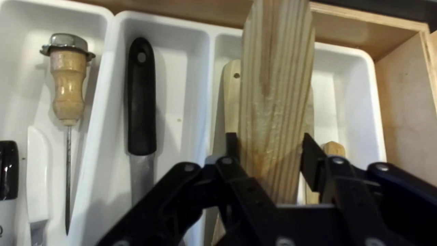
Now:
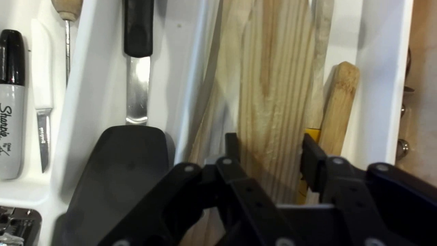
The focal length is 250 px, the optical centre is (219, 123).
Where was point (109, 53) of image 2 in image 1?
[112, 154]
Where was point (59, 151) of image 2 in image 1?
out of view
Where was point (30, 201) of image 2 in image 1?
out of view
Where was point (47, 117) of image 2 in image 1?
[43, 229]
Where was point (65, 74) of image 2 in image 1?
[65, 182]
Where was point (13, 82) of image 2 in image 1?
[5, 197]
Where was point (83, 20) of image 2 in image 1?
[91, 130]
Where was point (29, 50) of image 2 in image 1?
[24, 158]
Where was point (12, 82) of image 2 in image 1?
[4, 197]
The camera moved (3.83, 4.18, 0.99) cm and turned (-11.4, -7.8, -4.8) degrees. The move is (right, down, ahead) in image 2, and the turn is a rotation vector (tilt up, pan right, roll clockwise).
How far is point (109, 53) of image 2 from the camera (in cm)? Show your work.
In image 1: (112, 154)
Lens distortion: small
With the camera's turn undone = (112, 154) rotated by (11.4, 7.8, 4.8) degrees = (150, 97)
Shift in y = 97 - 53 = 44 px
Pixels from centre = 97 - 123 = -26 px
Depth = (focal length * move down - pixels from centre * move ahead) / shift = (250 * 4.18 - (-26) * 0.99) / 44 = (1045 - (-25.74)) / 44 = 1070.74 / 44 = 24.3 cm
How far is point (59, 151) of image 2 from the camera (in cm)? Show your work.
In image 1: out of view, so can't triangulate
Depth by eye ~ 20.4 cm
